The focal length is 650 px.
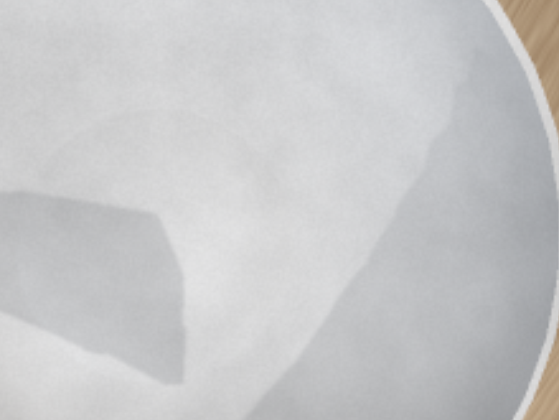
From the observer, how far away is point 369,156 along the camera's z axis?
17.0 centimetres

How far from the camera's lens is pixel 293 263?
17.5 centimetres

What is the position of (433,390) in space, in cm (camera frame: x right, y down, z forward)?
(4.3, 4.7, 16.8)

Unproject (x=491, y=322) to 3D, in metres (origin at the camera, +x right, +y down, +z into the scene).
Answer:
(0.056, 0.027, 0.161)

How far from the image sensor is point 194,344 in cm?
17.1

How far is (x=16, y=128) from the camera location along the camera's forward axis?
0.149 metres

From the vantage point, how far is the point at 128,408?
0.168m

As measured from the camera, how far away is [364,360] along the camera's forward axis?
0.580 feet

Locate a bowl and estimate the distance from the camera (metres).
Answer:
[151,225], 0.163 metres

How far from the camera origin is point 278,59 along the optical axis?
16.1cm

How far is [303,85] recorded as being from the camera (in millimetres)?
164
